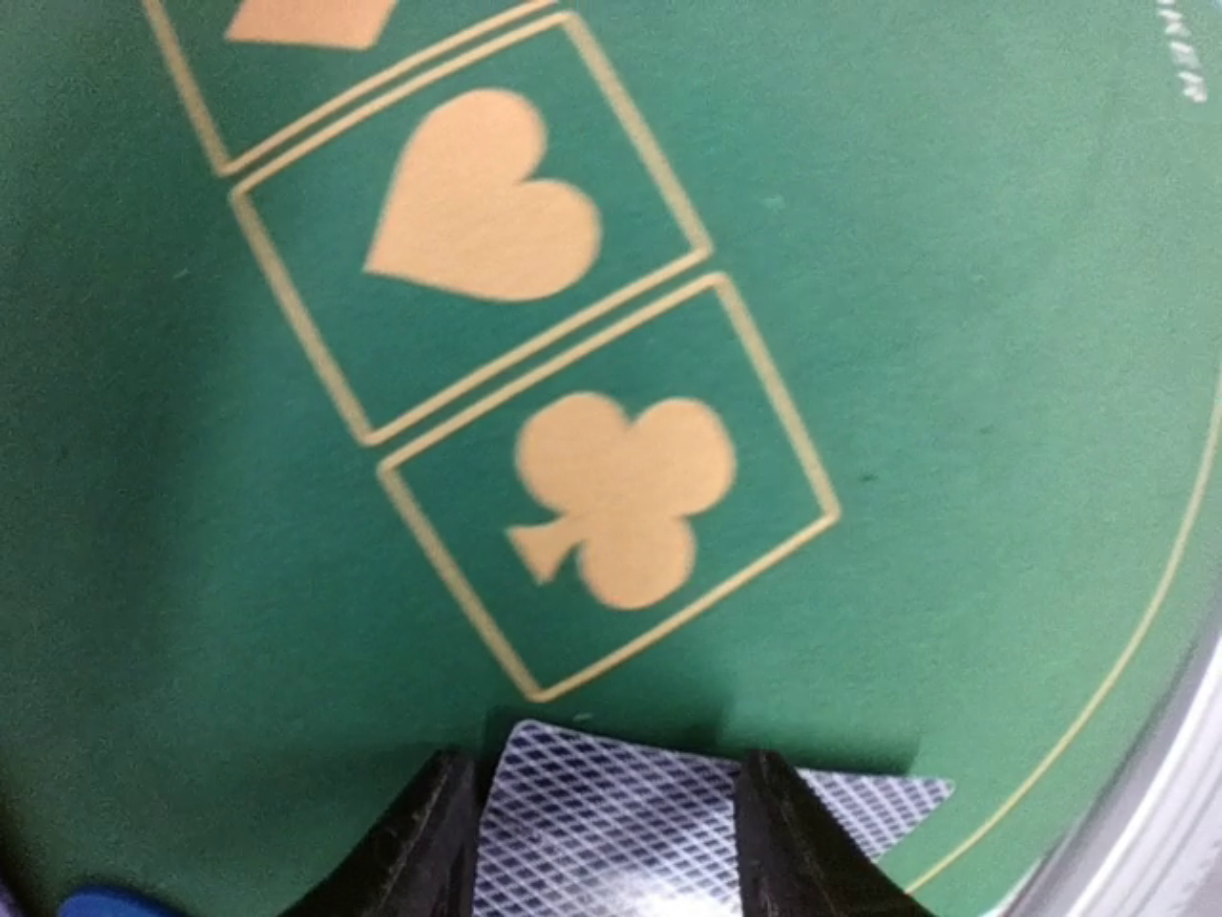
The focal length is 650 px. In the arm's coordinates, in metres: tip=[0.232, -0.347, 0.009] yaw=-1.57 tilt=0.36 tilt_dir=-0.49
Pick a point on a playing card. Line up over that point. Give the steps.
Playing card: pixel (600, 826)
Going straight down, the gripper lands at: (607, 779)
Gap right in the picture ≈ -0.002 m
Gap up in the picture ≈ -0.009 m
Picture right, in the arm's axes = (cos(yaw), sin(yaw)) = (cos(-1.57), sin(-1.57)) = (0.001, -1.000)
Picture up, in the arm's axes = (-sin(yaw), cos(yaw)) = (1.000, 0.001)
Move = gap right × picture right + gap up × picture up = -0.002 × (0.001, -1.000) + (-0.009) × (1.000, 0.001) = (-0.009, 0.002) m
Target = tip + move = (0.232, -0.347) + (-0.009, 0.002) = (0.223, -0.345) m
Length of the move = √((-0.009)² + 0.002²) = 0.009 m
Already lined up (within 0.02 m)? 0.009 < 0.02, so yes
